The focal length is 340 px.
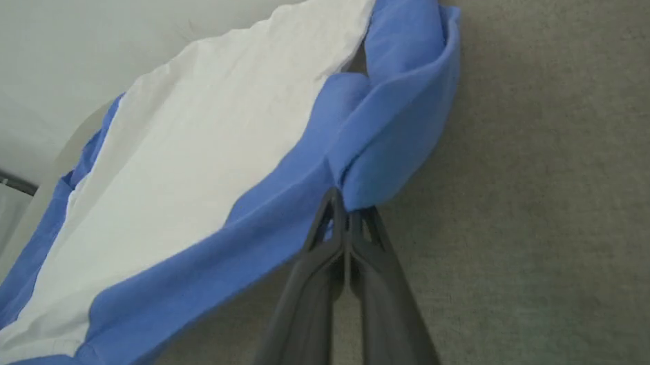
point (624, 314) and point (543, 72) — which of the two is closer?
point (624, 314)

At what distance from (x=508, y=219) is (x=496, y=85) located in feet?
0.256

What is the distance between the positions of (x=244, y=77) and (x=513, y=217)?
263mm

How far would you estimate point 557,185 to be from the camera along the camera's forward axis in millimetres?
142

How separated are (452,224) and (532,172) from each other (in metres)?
0.044

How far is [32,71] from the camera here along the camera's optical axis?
70.9cm

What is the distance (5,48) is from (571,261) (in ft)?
3.057

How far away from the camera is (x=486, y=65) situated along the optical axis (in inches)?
7.44

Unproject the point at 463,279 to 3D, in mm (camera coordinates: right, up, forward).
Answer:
(60, -43, 148)

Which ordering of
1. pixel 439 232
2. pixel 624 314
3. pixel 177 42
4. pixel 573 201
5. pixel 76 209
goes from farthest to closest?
pixel 177 42 → pixel 76 209 → pixel 439 232 → pixel 573 201 → pixel 624 314

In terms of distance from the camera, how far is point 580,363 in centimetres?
11.7

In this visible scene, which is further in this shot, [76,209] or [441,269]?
[76,209]

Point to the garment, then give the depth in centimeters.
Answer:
(220, 135), 29.5 centimeters

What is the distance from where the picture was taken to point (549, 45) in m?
0.173

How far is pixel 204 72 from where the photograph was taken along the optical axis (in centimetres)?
38.4

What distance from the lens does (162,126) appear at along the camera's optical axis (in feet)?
1.216

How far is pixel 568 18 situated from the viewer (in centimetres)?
17.5

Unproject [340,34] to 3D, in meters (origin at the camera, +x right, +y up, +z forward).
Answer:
(0.013, 0.120, 0.268)
